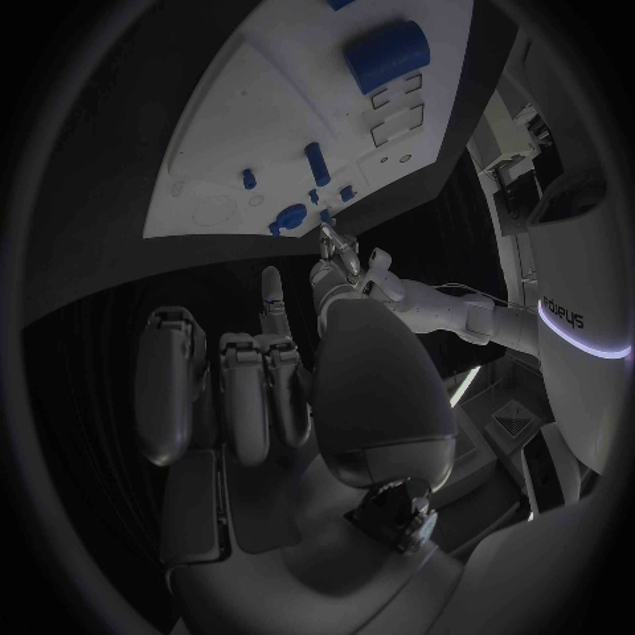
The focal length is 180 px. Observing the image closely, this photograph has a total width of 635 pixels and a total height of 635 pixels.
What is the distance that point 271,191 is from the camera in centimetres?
23.0

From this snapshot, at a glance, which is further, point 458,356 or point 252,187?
point 458,356

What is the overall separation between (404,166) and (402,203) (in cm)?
30.5

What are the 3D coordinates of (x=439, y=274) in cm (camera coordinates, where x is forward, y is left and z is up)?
(105.6, -89.2, 23.7)

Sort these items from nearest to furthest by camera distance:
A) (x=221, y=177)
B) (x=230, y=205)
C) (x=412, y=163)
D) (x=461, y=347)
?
(x=221, y=177)
(x=230, y=205)
(x=412, y=163)
(x=461, y=347)

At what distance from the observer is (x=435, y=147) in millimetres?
219

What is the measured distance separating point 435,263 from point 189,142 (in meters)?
1.378

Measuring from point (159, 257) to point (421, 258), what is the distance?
4.446ft

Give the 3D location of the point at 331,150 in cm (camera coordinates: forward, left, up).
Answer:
(17.3, -2.1, 15.5)

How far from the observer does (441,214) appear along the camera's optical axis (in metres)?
1.007

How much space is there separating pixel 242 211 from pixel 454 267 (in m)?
1.379

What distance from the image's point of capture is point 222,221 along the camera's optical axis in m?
0.241

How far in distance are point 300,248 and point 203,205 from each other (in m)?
0.435

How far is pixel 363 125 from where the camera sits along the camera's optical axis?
15.8 centimetres

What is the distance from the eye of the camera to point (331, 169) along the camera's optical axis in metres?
0.235

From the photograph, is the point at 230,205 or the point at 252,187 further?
the point at 230,205

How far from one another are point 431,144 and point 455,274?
116.3 centimetres

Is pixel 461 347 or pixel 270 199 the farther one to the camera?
pixel 461 347

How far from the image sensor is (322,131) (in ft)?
0.466

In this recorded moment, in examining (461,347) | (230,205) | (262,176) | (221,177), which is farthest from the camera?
(461,347)

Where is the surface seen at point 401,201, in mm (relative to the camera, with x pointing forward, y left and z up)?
(510, -297, 309)

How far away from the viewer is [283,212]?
0.981 ft

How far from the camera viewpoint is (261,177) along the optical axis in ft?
0.573
